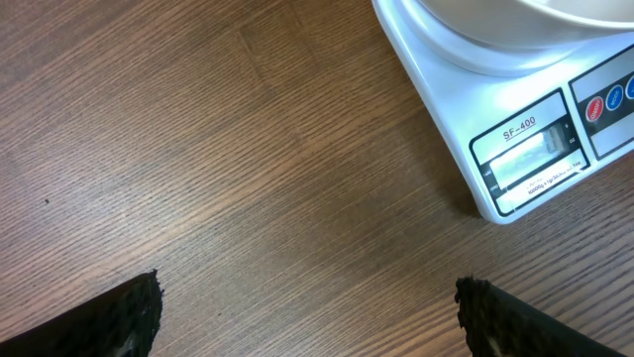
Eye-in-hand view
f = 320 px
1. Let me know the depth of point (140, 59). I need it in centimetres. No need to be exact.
Approximately 20 centimetres
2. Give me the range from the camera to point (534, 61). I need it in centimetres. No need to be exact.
Approximately 18 centimetres
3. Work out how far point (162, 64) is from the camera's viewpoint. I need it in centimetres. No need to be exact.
Approximately 20 centimetres
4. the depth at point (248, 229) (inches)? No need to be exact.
Approximately 8 inches
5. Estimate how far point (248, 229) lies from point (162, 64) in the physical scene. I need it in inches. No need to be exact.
Approximately 5 inches
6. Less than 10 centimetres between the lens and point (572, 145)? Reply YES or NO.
NO
